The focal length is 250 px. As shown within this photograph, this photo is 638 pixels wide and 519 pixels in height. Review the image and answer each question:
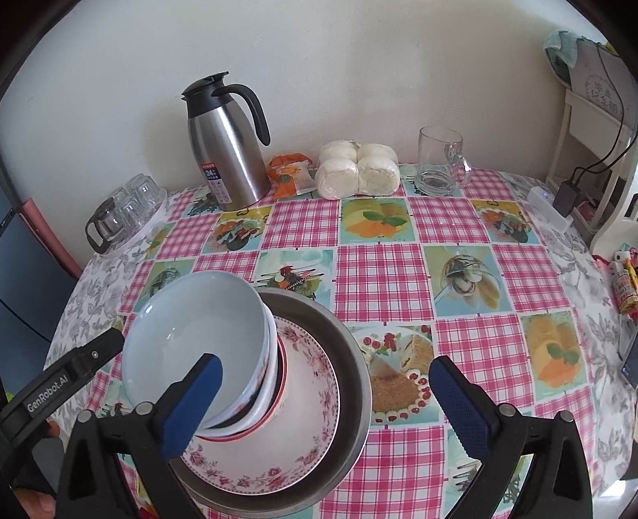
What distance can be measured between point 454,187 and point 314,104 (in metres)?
0.34

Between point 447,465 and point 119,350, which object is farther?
point 447,465

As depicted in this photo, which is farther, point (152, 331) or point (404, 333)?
point (404, 333)

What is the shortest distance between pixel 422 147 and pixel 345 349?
0.36 meters

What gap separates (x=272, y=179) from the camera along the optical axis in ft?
1.60

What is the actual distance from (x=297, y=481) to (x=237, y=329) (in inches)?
5.13

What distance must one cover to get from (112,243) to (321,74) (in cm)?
66.8

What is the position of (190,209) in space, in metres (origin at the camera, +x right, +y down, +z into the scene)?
(-0.308, -0.125, 0.532)

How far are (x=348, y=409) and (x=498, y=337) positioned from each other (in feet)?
0.68

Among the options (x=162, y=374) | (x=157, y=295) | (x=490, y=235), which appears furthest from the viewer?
(x=490, y=235)

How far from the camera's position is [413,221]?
37.6cm

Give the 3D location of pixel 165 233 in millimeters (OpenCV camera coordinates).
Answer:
(-351, -67, 488)

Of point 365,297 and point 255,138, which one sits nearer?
point 365,297

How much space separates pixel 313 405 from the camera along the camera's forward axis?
7.76 inches

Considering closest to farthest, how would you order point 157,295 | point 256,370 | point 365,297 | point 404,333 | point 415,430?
point 256,370
point 157,295
point 415,430
point 404,333
point 365,297

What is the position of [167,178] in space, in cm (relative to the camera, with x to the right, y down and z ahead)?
(-45.0, -25.2, 61.7)

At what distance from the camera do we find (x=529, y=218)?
34.9cm

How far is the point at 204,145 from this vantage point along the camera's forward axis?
385 millimetres

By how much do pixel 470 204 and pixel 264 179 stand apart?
1.338 ft

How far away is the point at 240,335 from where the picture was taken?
0.15 meters

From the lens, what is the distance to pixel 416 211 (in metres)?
0.39

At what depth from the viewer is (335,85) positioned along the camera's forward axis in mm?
431

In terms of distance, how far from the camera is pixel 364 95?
441 mm
